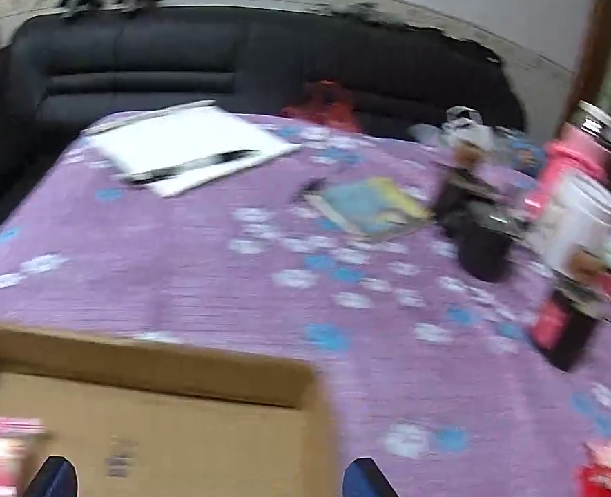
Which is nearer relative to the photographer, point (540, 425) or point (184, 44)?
point (540, 425)

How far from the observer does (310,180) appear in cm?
45.2

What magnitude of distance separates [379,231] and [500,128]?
1030mm

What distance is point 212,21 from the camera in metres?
1.209

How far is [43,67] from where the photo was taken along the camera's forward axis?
44.05 inches

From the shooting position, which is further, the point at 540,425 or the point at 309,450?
the point at 540,425

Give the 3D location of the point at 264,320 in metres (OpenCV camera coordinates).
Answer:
(-0.027, 0.048, 0.279)

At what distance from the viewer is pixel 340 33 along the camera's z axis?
50.71 inches

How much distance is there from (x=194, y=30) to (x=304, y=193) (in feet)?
3.423

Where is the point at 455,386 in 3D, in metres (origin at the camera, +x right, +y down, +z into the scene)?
(0.106, 0.087, 0.267)

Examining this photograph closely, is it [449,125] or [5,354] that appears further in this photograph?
[449,125]

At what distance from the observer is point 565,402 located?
0.913ft

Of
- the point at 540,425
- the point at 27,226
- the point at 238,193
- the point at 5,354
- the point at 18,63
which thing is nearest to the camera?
the point at 5,354

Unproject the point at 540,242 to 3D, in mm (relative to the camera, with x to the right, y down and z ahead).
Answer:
(281, -23, 453)

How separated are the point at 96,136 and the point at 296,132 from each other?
25.1 cm

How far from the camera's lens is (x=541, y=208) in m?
0.461

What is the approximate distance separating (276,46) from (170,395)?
1257 millimetres

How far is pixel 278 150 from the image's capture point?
496 mm

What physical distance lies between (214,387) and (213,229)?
0.170m

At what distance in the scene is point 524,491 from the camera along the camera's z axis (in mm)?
213

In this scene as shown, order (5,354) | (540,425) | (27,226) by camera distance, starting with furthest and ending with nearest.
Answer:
(27,226), (540,425), (5,354)

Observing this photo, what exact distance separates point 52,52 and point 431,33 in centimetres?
129.0

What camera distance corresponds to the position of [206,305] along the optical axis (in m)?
0.278
